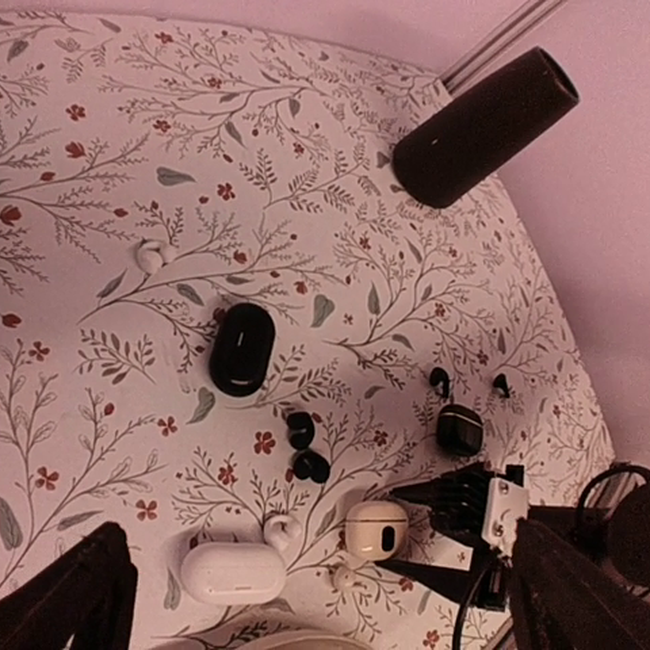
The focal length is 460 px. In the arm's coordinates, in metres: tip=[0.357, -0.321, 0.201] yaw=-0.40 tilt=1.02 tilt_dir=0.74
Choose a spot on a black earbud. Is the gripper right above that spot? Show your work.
Black earbud: pixel (301, 425)
Spot straight below the gripper: (135, 525)
Error right in the picture ≈ 0.107 m
Error up in the picture ≈ 0.076 m
Picture right, in the arm's axes = (cos(yaw), sin(yaw)) = (cos(-0.40), sin(-0.40)) = (0.921, -0.389)
Picture up, in the arm's axes = (-sin(yaw), cos(yaw)) = (0.389, 0.921)
Move = error right × picture right + error up × picture up = 0.107 × (0.921, -0.389) + 0.076 × (0.389, 0.921) = (0.128, 0.028) m
New position = tip + move = (0.357, -0.321) + (0.128, 0.028) = (0.485, -0.293) m
Length of the move = √(0.128² + 0.028²) = 0.131 m
Lined up (within 0.02 m)? 0.131 ≥ 0.02, so no
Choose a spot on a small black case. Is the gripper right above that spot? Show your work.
Small black case: pixel (247, 332)
Spot straight below the gripper: (135, 525)
Error right in the picture ≈ 0.055 m
Error up in the picture ≈ 0.129 m
Picture right, in the arm's axes = (cos(yaw), sin(yaw)) = (cos(-0.40), sin(-0.40)) = (0.921, -0.389)
Picture up, in the arm's axes = (-sin(yaw), cos(yaw)) = (0.389, 0.921)
Move = error right × picture right + error up × picture up = 0.055 × (0.921, -0.389) + 0.129 × (0.389, 0.921) = (0.101, 0.097) m
New position = tip + move = (0.357, -0.321) + (0.101, 0.097) = (0.458, -0.224) m
Length of the move = √(0.101² + 0.097²) = 0.140 m
Lined up (within 0.02 m)? 0.140 ≥ 0.02, so no
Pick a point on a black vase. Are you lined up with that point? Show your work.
Black vase: pixel (490, 122)
Spot straight below the gripper: (135, 525)
Error right in the picture ≈ 0.243 m
Error up in the picture ≈ 0.358 m
Picture right, in the arm's axes = (cos(yaw), sin(yaw)) = (cos(-0.40), sin(-0.40)) = (0.921, -0.389)
Picture up, in the arm's axes = (-sin(yaw), cos(yaw)) = (0.389, 0.921)
Move = error right × picture right + error up × picture up = 0.243 × (0.921, -0.389) + 0.358 × (0.389, 0.921) = (0.363, 0.235) m
New position = tip + move = (0.357, -0.321) + (0.363, 0.235) = (0.720, -0.086) m
Length of the move = √(0.363² + 0.235²) = 0.432 m
Lined up (within 0.02 m)? 0.432 ≥ 0.02, so no
